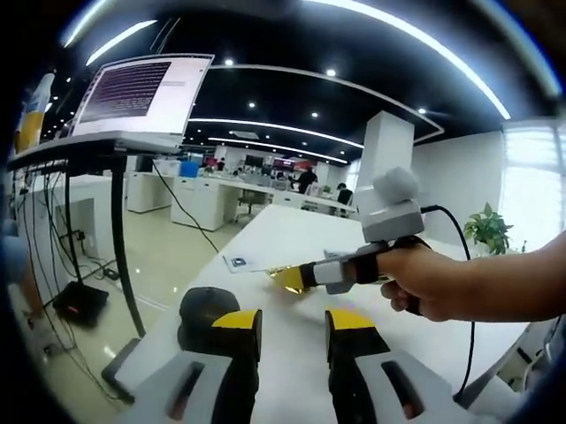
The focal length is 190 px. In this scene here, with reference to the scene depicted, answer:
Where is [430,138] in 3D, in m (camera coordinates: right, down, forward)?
(2.670, -1.645, 2.575)

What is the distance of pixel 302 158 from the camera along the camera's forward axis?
5045mm

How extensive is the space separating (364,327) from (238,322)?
6.7 cm

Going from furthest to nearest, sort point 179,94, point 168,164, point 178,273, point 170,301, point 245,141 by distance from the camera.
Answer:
1. point 245,141
2. point 168,164
3. point 178,273
4. point 170,301
5. point 179,94

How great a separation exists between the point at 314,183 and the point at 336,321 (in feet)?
11.391

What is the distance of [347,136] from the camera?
4.249 metres

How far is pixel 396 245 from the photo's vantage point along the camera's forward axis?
162 mm

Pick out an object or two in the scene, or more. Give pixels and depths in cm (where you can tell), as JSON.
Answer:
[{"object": "table", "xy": [292, 231]}, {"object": "tall stand", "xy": [118, 212]}, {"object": "small clear packet", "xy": [239, 261]}, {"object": "gold sachet", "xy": [285, 280], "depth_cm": 21.7}]

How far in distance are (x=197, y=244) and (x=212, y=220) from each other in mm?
537

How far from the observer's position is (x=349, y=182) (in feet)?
15.692

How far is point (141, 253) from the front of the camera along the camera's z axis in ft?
4.567

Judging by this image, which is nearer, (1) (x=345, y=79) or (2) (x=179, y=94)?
(2) (x=179, y=94)

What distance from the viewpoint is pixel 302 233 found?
57.5 cm

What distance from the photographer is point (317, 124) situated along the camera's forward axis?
13.327 ft

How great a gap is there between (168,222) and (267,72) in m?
2.886

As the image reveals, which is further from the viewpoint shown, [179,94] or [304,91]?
[304,91]

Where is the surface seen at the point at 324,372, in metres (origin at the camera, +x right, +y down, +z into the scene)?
(0.028, 0.125, 0.119)

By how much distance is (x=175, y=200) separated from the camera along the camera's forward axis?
2390 millimetres
